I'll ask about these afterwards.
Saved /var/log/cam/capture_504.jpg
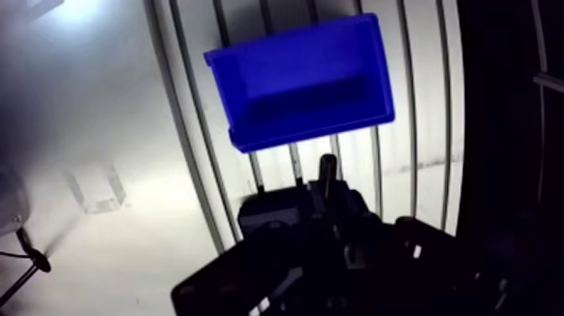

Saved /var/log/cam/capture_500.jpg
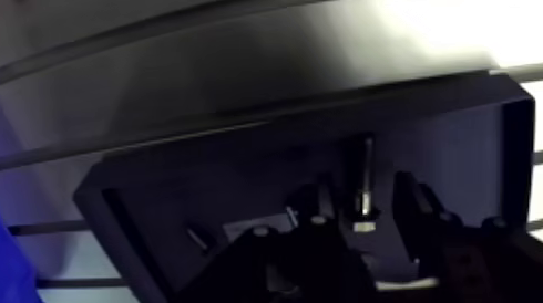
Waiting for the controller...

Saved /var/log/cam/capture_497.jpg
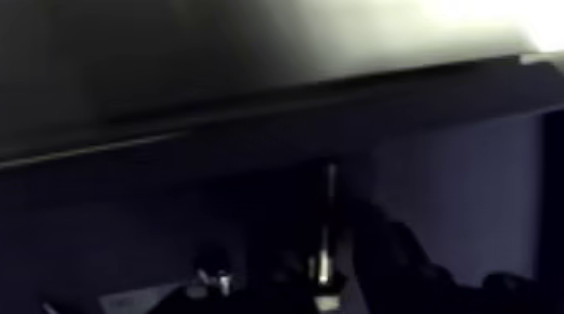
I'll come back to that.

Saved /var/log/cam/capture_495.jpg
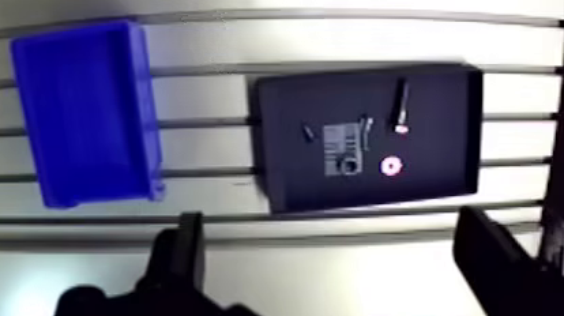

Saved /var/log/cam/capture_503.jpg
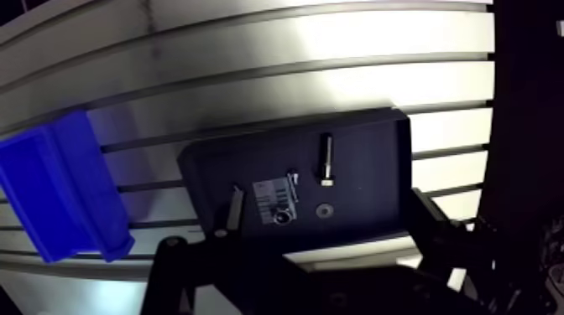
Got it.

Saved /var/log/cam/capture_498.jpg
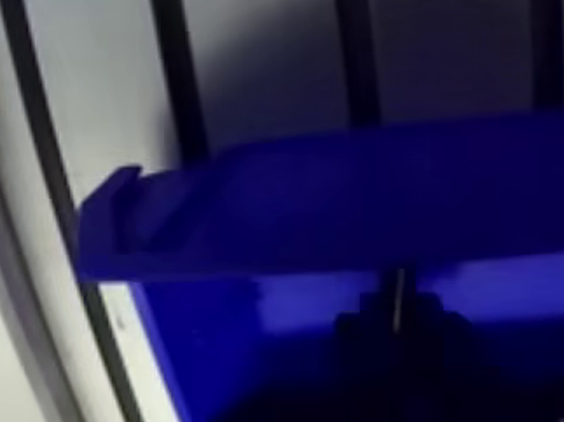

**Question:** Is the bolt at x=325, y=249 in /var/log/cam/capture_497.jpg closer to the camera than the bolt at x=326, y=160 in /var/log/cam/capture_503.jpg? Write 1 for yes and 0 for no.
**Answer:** 1

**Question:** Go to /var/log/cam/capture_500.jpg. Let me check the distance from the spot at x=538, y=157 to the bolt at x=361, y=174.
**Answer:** Around 10.5cm

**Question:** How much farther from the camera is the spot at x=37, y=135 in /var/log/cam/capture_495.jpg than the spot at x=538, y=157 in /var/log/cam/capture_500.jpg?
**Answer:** 20.8cm

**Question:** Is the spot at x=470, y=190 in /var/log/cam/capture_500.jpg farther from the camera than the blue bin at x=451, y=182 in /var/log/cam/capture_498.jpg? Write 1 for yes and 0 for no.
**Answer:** 1

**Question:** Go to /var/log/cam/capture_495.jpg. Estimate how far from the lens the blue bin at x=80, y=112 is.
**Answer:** Around 47.0cm

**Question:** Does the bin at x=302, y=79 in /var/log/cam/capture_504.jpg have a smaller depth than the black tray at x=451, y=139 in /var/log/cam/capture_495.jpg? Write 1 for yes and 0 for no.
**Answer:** 1

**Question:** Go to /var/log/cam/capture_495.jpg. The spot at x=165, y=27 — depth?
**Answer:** Around 45.3cm

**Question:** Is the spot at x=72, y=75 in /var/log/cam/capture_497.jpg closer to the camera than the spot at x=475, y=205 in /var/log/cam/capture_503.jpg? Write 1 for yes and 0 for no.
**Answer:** 1

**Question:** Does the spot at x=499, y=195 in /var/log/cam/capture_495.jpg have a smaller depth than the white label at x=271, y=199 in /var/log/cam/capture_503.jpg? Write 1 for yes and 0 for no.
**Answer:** 0

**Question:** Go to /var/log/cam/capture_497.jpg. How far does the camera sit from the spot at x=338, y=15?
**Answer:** Around 16.4cm

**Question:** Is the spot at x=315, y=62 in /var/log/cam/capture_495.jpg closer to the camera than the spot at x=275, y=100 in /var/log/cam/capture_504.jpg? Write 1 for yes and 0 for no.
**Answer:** 0

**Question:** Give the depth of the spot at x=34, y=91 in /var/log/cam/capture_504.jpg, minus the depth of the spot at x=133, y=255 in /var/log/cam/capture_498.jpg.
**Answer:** 22.6cm

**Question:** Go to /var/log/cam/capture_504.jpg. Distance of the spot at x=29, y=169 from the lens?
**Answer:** Around 41.1cm

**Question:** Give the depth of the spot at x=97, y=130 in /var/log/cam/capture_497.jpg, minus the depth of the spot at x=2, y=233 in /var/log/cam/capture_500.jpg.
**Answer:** -6.4cm

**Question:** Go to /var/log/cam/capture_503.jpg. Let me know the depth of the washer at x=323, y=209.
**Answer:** Around 32.6cm

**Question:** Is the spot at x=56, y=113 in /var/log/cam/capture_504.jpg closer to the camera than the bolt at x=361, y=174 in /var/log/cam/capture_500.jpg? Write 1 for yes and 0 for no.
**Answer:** 0

